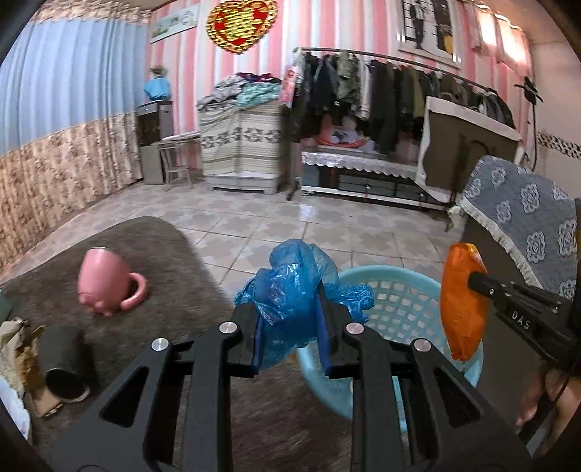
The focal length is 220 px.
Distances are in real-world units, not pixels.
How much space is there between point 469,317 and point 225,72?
269.9cm

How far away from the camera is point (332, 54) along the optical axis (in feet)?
4.807

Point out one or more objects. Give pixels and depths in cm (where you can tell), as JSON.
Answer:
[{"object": "orange wrapper", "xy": [461, 301], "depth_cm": 17.3}, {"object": "brown rug", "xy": [153, 254], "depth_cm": 32.3}, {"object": "pink mug", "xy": [107, 283], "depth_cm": 20.3}, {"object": "black cup", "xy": [64, 367]}, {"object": "basket", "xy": [396, 309], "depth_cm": 34.1}, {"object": "crumpled blue plastic bag", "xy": [298, 287], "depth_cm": 10.4}]

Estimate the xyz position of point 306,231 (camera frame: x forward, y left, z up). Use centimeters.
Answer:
(146.7, -10.3, -0.4)

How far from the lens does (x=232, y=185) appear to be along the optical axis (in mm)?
2036

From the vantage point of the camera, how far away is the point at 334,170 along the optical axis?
6.195 feet

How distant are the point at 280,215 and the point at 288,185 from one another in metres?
0.659

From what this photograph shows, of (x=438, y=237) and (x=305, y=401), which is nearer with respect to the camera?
(x=305, y=401)

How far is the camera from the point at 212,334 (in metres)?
0.070

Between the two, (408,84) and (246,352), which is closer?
(246,352)

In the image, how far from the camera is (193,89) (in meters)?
2.076

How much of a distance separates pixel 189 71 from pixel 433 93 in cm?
257.9

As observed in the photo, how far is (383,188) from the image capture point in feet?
6.078

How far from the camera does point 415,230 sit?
1.533 meters

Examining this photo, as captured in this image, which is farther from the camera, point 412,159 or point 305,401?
point 412,159

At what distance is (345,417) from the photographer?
140mm

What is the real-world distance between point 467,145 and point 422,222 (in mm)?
764

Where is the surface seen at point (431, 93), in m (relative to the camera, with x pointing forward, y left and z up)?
(1.279, -1.137, 1.104)
